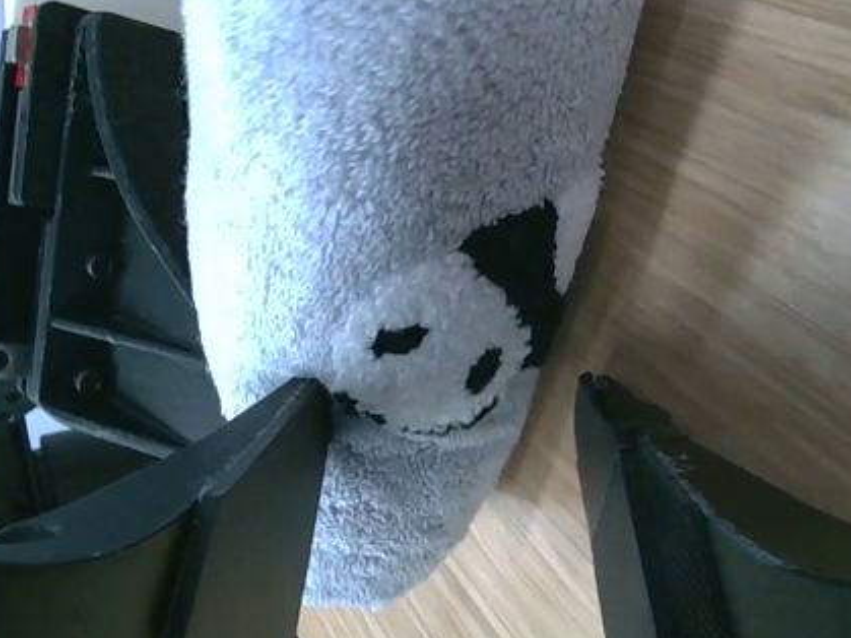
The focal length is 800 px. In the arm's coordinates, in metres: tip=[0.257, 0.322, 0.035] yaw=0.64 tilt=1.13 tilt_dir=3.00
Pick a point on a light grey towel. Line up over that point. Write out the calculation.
Light grey towel: at (413, 21)
Spot straight below the gripper: (449, 400)
Error right in the image ≈ 0.031 m (measured in the arm's xy plane; from this camera angle, the point appears left of the landing spot)
Error up in the image ≈ 0.062 m
Image right, in the arm's axes = (cos(yaw), sin(yaw)) = (cos(0.64), sin(0.64)) = (0.802, 0.597)
Image up, in the arm's axes = (-sin(yaw), cos(yaw)) = (-0.597, 0.802)
Move = error right · image right + error up · image up = 0.031 · (0.802, 0.597) + 0.062 · (-0.597, 0.802) = (-0.012, 0.068) m
Goal = tip + move = (0.257, 0.322) + (-0.012, 0.068) = (0.245, 0.390) m
Length of the move = √((-0.012)² + 0.068²) = 0.069 m
Lined up before the move (within 0.02 m)? 0.069 ≥ 0.02, so no
